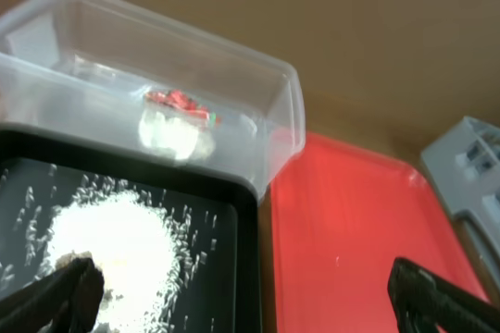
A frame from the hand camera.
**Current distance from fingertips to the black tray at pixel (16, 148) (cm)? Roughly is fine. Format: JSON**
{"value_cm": 31}

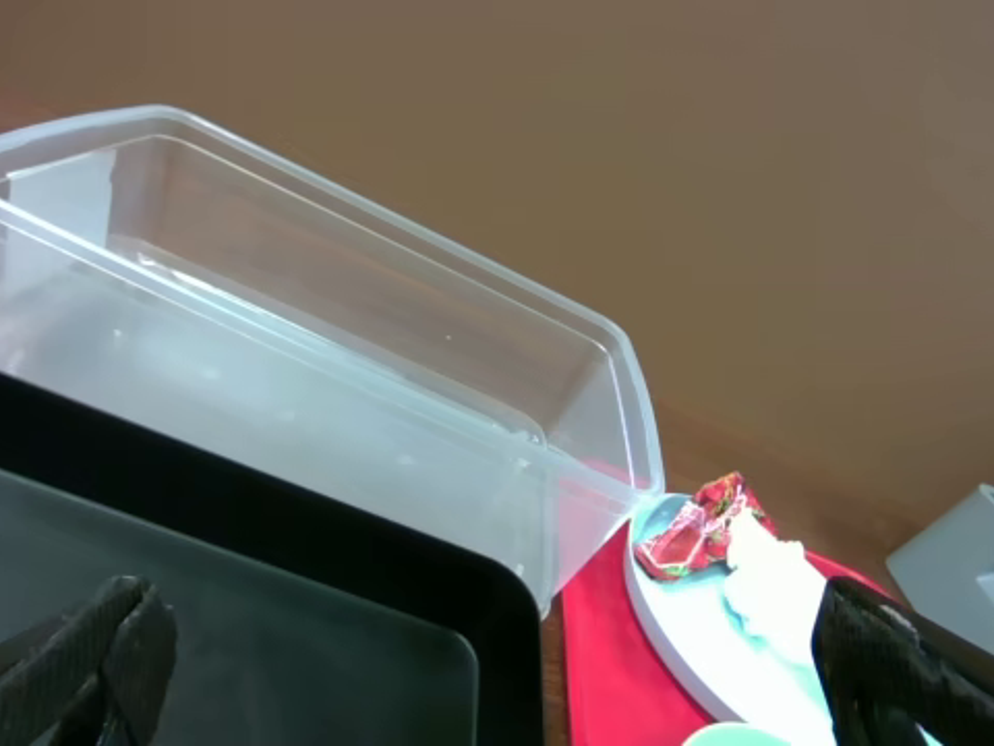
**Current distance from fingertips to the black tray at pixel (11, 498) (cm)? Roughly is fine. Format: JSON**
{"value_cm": 25}

